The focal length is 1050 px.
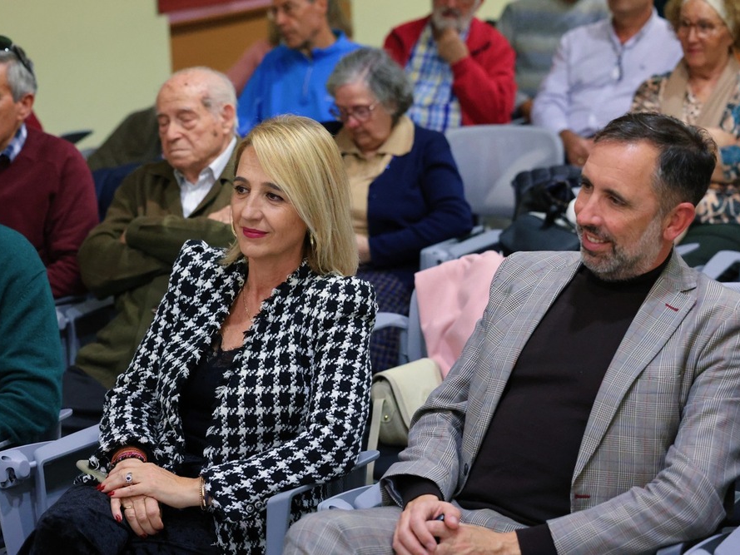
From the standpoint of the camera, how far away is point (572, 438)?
1.82 m

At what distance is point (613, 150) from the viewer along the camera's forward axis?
182cm

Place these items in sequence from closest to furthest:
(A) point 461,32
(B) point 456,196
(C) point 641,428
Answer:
(C) point 641,428 → (B) point 456,196 → (A) point 461,32

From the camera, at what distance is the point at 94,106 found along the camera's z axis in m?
5.35

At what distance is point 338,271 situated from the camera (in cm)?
209

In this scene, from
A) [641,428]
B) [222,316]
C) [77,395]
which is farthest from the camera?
[77,395]

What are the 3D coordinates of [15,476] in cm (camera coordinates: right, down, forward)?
(-70, 39, 204)

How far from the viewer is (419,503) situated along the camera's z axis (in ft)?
5.87

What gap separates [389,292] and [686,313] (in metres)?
1.57

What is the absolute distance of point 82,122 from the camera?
5.32 m

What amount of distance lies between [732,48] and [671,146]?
6.66 ft

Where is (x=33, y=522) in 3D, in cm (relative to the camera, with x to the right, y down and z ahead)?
(-69, 50, 213)

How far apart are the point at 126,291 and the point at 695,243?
175 centimetres

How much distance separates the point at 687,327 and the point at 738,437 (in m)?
0.19

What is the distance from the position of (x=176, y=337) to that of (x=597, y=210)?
0.89 metres

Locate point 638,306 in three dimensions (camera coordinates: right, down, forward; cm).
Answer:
(47, 5, 185)

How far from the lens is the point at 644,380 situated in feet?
5.78

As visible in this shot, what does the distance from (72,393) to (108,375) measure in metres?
0.14

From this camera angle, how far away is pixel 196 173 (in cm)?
308

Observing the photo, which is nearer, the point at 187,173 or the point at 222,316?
the point at 222,316

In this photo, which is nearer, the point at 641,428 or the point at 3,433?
the point at 641,428

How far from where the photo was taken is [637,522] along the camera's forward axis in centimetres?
168
